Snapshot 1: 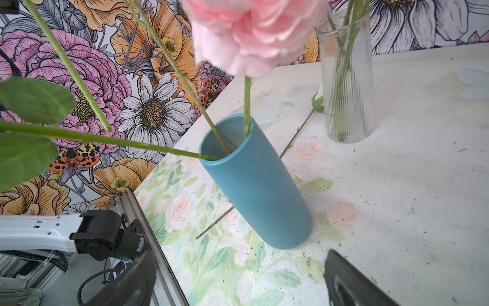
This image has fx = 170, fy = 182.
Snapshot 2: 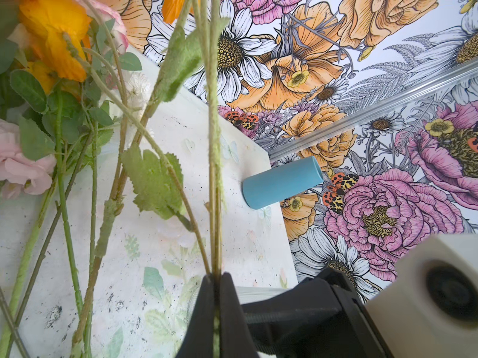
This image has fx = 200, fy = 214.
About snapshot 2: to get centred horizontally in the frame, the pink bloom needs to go left.
